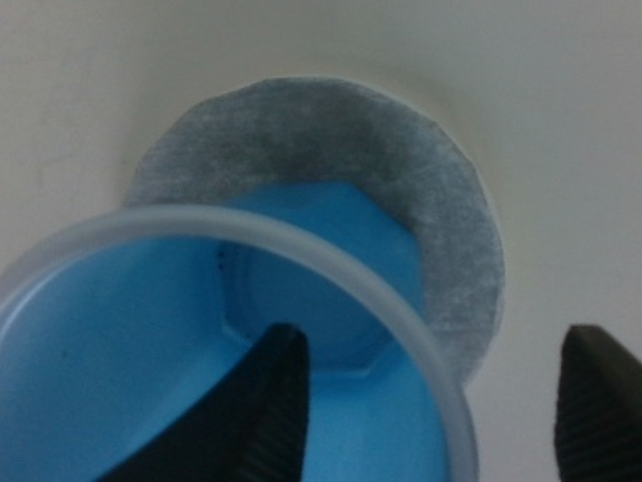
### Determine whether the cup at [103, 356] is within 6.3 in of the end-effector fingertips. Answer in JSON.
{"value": true}

